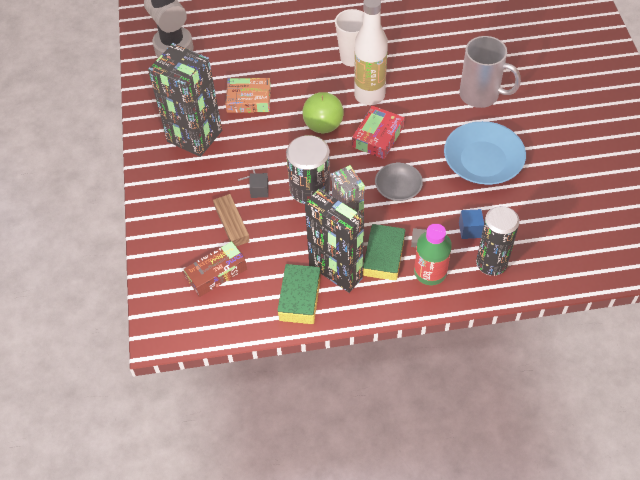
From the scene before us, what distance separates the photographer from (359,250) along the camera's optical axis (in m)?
1.409

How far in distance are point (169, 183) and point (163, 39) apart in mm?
326

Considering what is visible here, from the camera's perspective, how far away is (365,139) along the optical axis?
1628 millimetres

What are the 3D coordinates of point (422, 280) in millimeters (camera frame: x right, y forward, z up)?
(171, 1482, -68)

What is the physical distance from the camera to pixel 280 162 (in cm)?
164.0

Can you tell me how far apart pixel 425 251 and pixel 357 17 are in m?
0.557

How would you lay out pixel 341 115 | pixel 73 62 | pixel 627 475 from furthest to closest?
pixel 73 62 > pixel 627 475 > pixel 341 115

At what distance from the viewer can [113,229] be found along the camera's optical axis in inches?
92.61

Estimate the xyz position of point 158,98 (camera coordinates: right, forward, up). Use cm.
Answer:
(-28.6, 157.0, 25.1)

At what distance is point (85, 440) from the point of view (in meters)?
2.029

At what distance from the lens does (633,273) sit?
148.7cm

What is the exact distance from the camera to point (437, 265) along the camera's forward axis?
1.434 m

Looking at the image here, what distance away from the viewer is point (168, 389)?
6.866ft

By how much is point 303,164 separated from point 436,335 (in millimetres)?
809

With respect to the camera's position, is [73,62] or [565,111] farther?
[73,62]

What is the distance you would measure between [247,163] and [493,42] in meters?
0.510

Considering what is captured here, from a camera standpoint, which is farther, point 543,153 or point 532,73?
point 532,73

